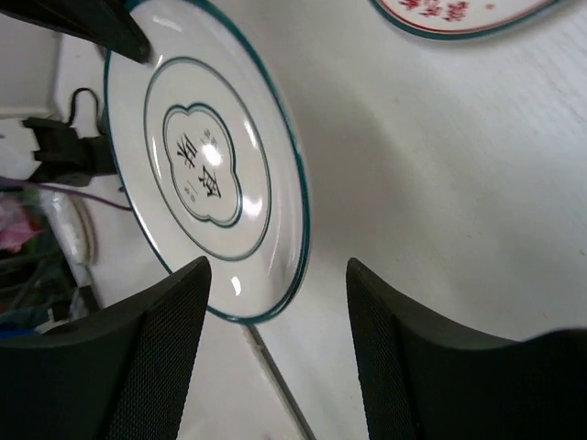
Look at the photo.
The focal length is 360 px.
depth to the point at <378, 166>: 295 millimeters
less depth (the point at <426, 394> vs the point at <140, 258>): The point at <426, 394>
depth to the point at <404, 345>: 73 millimeters
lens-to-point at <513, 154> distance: 229 millimeters
